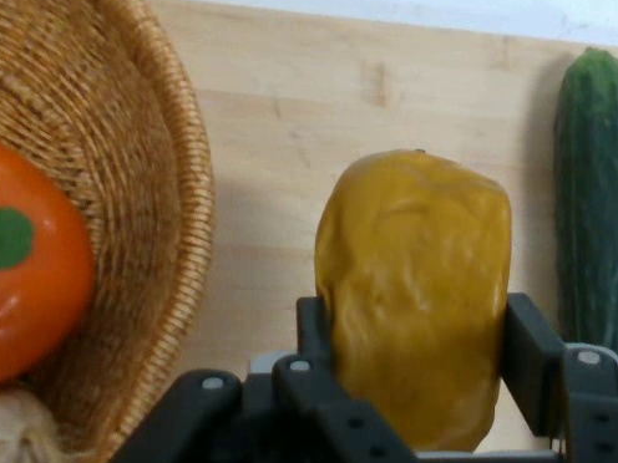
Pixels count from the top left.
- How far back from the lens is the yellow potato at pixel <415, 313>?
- 17.2 cm
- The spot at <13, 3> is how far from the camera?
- 31.6 cm
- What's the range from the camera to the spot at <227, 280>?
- 34.6 cm
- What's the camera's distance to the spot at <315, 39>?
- 38.3 cm
